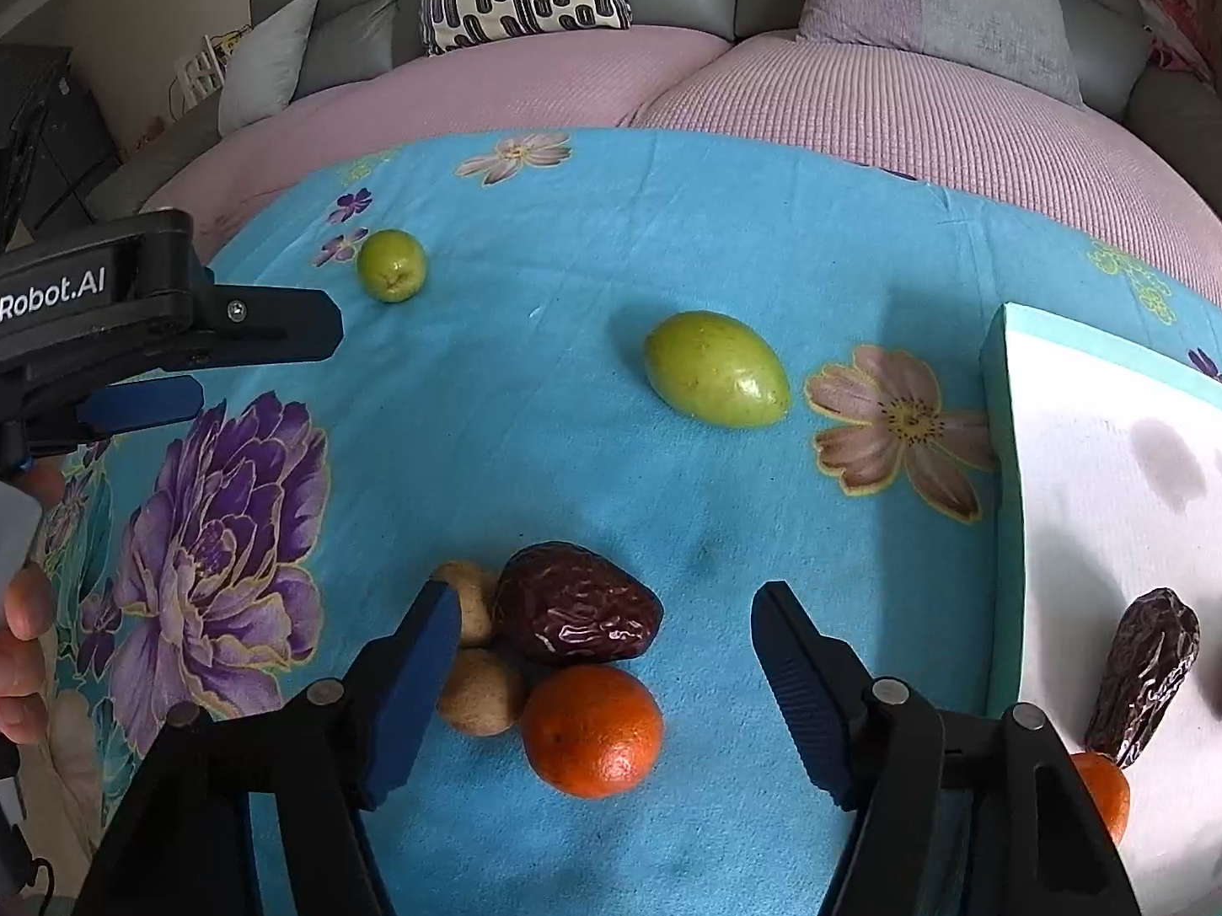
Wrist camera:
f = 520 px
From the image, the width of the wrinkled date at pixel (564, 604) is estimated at 4.3 cm.
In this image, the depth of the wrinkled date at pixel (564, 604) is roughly 12.6 cm.
